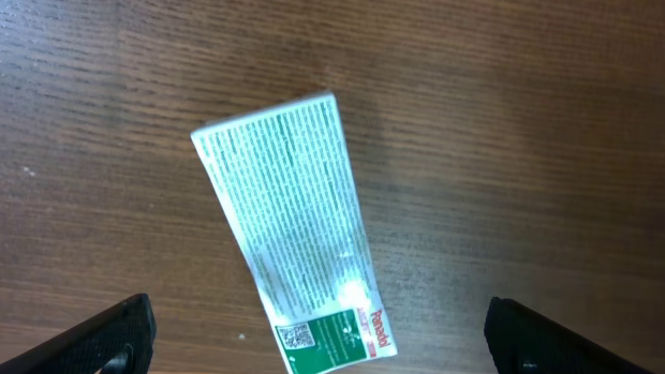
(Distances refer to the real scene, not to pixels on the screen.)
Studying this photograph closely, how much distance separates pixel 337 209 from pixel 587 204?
0.14 meters

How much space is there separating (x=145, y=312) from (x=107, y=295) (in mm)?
96

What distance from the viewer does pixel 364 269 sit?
139 mm

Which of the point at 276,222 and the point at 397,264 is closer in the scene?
the point at 276,222

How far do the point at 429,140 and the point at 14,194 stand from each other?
0.18 metres

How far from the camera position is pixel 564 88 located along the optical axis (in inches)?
6.00

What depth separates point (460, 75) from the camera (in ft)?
0.48

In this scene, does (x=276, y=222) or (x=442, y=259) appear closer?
(x=276, y=222)

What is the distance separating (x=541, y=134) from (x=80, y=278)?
22.2 centimetres

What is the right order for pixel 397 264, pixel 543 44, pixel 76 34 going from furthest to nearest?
1. pixel 397 264
2. pixel 543 44
3. pixel 76 34

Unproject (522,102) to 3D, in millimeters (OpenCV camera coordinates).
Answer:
(84, -37, 153)

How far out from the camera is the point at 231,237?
16.0cm

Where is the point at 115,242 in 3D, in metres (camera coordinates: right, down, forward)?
(-0.098, 0.025, 0.154)

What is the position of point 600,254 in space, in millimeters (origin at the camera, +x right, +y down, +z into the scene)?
(145, 37, 188)

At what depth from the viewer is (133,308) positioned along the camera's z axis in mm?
84

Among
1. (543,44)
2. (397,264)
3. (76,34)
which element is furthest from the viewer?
(397,264)

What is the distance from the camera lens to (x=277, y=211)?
126 mm

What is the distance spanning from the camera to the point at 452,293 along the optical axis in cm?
18.6

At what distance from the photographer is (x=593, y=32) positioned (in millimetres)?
145

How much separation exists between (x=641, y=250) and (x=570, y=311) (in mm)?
50

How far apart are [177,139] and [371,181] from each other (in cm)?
8.5

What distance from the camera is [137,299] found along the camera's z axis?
86 millimetres

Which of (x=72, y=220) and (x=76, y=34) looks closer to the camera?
(x=76, y=34)
